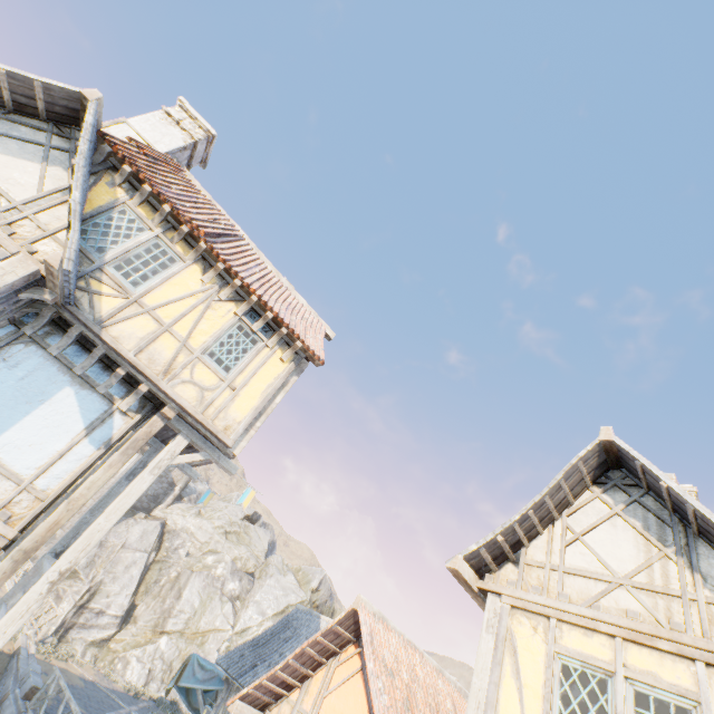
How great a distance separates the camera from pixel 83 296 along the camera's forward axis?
21.7ft

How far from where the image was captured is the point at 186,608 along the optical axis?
31766 millimetres

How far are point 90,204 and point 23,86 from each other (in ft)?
6.55

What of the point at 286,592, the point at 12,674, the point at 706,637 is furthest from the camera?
the point at 286,592

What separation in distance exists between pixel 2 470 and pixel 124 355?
2458mm

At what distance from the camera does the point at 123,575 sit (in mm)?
33125

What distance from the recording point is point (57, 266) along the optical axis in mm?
5441

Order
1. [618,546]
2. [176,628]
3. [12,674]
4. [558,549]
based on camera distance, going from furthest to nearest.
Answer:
[176,628] > [12,674] > [558,549] > [618,546]

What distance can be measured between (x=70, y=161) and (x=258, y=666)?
15963 millimetres

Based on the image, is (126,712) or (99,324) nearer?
(99,324)

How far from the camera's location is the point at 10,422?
5938 millimetres

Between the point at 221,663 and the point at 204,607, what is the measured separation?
24.1 metres

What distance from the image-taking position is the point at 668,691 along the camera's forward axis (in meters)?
4.57

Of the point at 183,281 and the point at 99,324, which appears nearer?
the point at 99,324

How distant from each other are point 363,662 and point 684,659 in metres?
6.45

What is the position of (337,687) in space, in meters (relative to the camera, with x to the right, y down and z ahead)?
(-0.46, 7.72, 8.34)

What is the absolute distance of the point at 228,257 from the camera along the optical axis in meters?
9.26

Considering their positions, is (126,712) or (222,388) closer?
(222,388)

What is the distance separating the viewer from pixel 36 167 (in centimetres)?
654

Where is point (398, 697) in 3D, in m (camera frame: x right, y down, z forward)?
(0.90, 7.35, 7.70)

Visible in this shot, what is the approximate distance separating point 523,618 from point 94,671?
23.6m

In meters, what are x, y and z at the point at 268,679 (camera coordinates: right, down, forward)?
(-2.10, 7.66, 8.47)

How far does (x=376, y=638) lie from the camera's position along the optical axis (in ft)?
27.0
